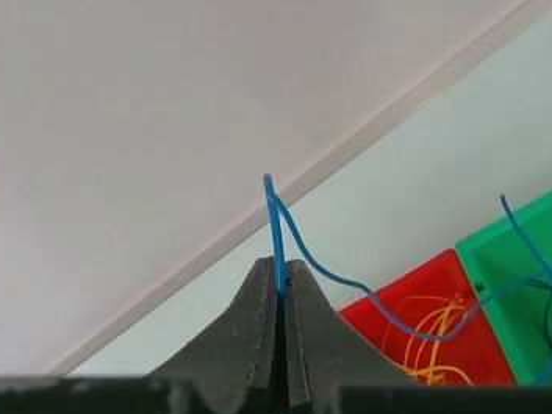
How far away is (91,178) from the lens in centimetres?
56.6

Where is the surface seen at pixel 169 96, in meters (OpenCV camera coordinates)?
(-0.088, -0.092, 0.510)

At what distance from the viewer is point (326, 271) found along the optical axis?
580 mm

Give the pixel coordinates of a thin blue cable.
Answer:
(274, 230)

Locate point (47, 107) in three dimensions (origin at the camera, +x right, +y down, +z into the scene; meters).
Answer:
(-0.180, -0.079, 0.484)

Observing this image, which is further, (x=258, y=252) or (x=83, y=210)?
(x=258, y=252)

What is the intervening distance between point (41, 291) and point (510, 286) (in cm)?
51.0

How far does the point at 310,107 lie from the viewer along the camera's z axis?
1.861 feet

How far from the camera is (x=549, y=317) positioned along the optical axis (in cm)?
43.0

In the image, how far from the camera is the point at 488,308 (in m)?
0.385

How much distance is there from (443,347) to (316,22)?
27.2cm

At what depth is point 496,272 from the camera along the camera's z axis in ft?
1.364

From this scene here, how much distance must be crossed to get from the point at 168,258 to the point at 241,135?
21.0 cm

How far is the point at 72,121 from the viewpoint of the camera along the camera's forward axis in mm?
504

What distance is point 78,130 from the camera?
0.514m

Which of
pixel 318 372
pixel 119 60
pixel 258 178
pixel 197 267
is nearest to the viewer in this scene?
pixel 318 372

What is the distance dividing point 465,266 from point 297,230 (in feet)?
0.772

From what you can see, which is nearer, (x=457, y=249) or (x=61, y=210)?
(x=457, y=249)
